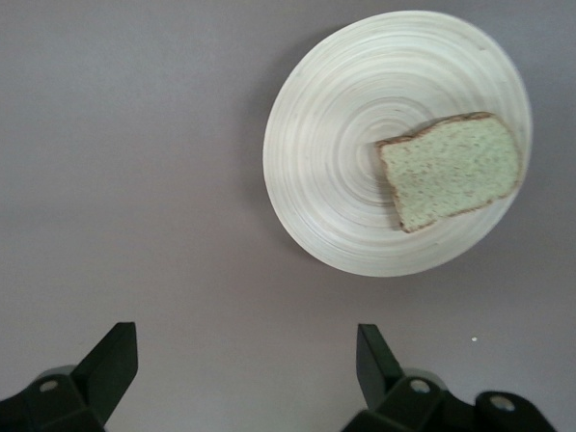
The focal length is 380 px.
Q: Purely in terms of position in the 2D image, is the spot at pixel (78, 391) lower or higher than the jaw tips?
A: lower
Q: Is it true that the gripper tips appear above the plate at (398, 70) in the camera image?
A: no
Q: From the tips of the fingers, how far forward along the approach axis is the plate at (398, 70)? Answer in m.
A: 0.268 meters
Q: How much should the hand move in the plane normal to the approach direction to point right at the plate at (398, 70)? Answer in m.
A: 0.153 meters right / 0.189 meters up
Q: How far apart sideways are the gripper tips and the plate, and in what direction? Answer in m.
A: 0.153 meters right
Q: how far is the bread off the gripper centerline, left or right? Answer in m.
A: 0.216 meters right
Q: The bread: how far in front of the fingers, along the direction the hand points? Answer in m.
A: 0.275 meters
